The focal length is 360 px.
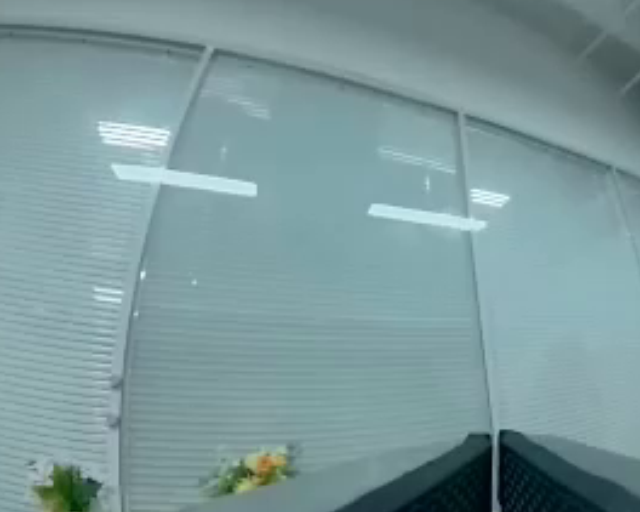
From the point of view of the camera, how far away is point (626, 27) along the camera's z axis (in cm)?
160.6

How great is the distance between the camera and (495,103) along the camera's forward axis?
5.239 feet

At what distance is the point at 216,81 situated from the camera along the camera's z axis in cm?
136.2

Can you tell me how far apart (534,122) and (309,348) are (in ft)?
5.138

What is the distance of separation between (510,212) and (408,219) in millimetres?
478

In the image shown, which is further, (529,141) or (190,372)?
(529,141)

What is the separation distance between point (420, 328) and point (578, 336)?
2.296 feet

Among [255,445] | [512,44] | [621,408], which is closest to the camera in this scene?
[255,445]

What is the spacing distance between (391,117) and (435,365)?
38.69 inches

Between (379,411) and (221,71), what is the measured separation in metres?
1.301

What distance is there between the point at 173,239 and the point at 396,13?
5.021 feet

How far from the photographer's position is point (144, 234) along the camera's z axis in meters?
1.117

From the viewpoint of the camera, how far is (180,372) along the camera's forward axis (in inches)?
39.67

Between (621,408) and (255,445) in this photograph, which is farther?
(621,408)

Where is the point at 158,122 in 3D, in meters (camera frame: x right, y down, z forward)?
(-0.556, -0.427, 1.260)

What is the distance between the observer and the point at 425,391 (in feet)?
3.485

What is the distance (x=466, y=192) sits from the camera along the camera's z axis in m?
1.361

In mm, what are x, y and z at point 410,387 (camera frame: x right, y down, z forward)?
(253, 400, 1063)

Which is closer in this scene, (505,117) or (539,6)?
(505,117)

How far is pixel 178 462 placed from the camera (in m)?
0.923

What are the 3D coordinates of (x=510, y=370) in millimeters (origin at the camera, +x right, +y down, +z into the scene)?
(622, 407, 1107)

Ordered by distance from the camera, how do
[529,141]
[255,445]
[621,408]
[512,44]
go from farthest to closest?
[512,44] → [529,141] → [621,408] → [255,445]

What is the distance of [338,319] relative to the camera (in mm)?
1117
